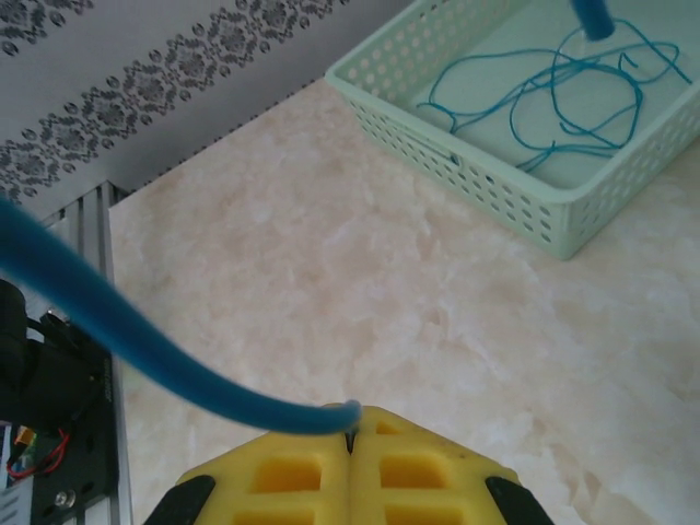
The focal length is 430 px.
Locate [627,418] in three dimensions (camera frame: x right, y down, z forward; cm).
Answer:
(15.4, 8.4, 23.6)

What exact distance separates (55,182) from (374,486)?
64.0 cm

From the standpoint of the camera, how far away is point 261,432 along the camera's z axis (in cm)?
30.7

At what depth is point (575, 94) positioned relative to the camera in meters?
0.372

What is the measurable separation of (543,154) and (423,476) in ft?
1.102

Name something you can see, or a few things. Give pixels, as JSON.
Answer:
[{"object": "blue cable strand", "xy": [163, 361]}]

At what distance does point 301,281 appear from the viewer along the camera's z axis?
0.369 m

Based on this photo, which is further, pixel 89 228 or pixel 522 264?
pixel 89 228

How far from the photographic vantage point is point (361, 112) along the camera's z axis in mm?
386

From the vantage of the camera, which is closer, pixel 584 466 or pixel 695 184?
pixel 584 466

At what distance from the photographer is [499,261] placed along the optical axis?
1.034 ft

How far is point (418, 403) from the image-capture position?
0.281m

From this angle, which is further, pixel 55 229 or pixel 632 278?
pixel 55 229

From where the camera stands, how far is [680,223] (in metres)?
0.283

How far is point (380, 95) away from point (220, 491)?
16.24 inches

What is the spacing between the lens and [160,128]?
0.562m

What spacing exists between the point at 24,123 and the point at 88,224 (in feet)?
0.430

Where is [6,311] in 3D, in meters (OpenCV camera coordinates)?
(-0.244, 0.031, 0.302)
